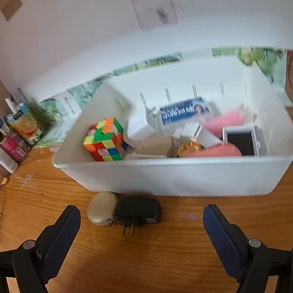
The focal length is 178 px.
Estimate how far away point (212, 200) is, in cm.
21.3
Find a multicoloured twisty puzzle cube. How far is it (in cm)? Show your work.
Location: (104, 139)
Edge pixels: (83, 145), (123, 137)
Size in pixels = sqrt((123 - 83)^2 + (145 - 137)^2) = 41 px
Real size ≈ 7.0 cm
Depth = focal length * real size / size in pixels = 178 * 7.0 / 41 = 30.4 cm
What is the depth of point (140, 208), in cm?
21.9
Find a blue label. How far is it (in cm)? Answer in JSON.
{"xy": [183, 111], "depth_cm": 28.8}
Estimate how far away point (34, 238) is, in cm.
27.3
